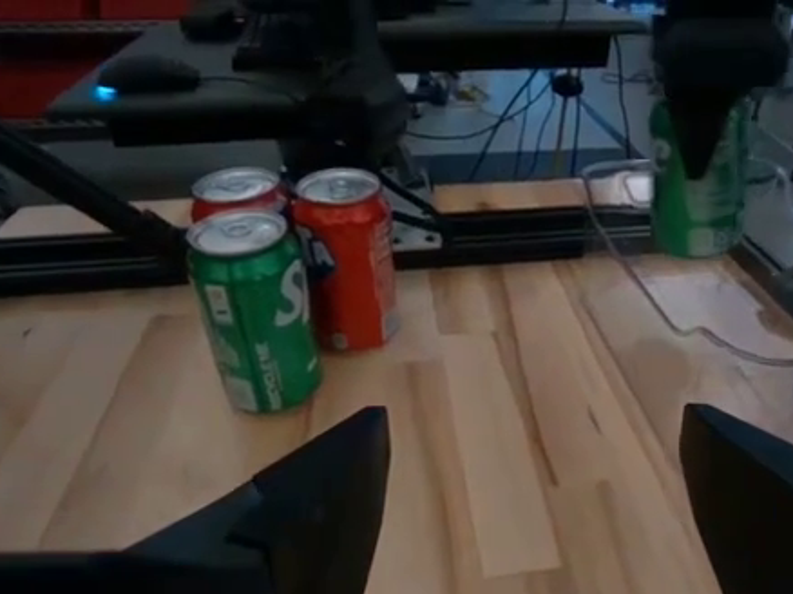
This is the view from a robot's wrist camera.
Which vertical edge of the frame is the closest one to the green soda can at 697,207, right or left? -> Right
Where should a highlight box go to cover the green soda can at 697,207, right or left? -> Right
